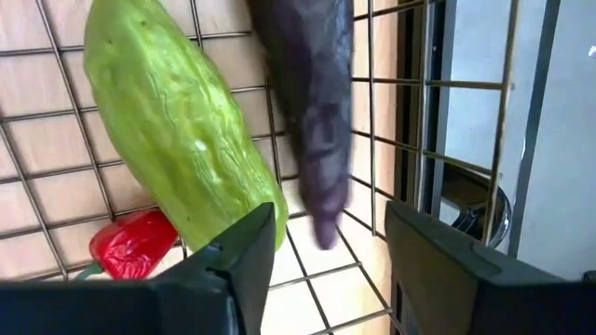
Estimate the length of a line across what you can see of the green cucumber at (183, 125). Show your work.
Actual size: about 4.5 cm
Edges: (122, 159), (233, 98)
Apparent size = sqrt((233 - 122)^2 + (159 - 98)^2) = 127 px
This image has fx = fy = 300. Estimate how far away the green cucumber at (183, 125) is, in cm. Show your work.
Distance = focal length * actual size / apparent size = 300 * 4.5 / 127 = 10.6 cm
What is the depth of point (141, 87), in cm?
10.0
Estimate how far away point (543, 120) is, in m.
0.210
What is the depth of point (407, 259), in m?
0.087
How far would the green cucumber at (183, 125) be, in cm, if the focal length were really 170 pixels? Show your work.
Distance = focal length * actual size / apparent size = 170 * 4.5 / 127 = 6.0 cm
